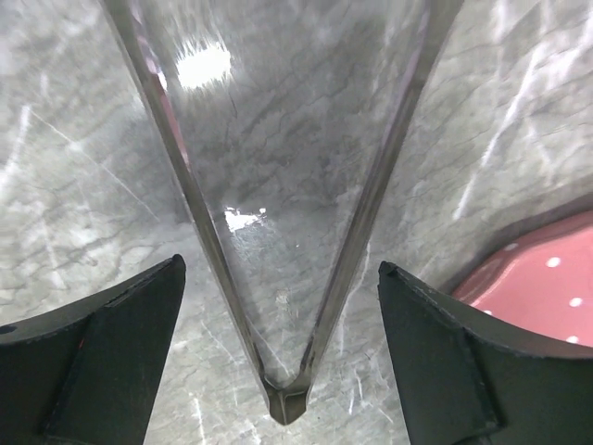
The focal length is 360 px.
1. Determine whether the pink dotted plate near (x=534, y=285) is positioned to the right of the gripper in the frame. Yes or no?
yes
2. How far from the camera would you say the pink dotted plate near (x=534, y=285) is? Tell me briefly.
Roughly 0.195 metres from the viewpoint.
